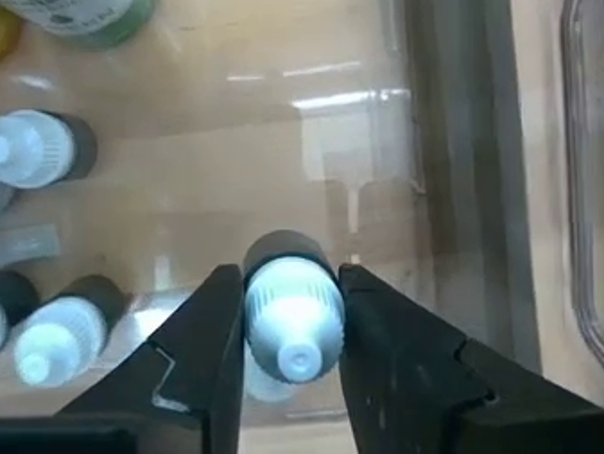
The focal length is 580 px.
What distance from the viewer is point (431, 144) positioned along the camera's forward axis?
16.6 cm

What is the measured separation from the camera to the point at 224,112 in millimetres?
166

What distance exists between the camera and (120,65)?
16.1cm

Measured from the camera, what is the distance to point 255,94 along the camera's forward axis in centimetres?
16.7

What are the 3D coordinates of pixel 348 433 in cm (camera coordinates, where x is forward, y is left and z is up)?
(18.1, -1.4, -6.2)

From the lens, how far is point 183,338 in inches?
2.95

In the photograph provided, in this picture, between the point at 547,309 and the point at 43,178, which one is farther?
the point at 547,309

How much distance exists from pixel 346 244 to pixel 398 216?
0.018 metres

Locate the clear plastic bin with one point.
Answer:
[391,92]

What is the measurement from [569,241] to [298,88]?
95mm

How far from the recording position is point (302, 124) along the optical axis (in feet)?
0.556

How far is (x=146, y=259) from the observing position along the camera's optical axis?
0.554ft

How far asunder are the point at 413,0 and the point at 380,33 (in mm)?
12

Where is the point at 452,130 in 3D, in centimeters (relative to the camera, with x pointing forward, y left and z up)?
(15.5, -3.9, 2.5)

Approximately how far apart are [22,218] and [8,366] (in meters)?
0.045

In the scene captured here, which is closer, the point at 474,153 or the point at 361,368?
the point at 361,368

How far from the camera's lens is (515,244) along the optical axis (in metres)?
0.160

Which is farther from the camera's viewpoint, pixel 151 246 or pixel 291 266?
pixel 151 246
